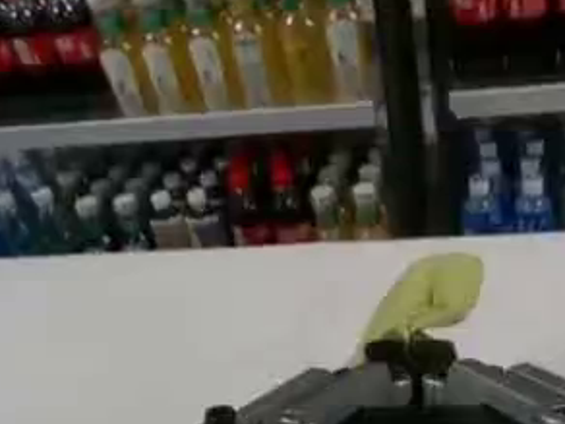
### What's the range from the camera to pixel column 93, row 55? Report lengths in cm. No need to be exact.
About 107 centimeters from the camera.

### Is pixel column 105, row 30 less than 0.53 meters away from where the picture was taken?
no

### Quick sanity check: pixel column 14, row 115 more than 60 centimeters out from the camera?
yes

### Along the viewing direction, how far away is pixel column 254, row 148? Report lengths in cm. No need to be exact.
It's roughly 118 centimeters from the lens.

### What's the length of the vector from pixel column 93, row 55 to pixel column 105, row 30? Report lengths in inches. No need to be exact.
I'd say 2 inches.

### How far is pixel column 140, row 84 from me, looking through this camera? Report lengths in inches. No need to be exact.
I'd say 42 inches.

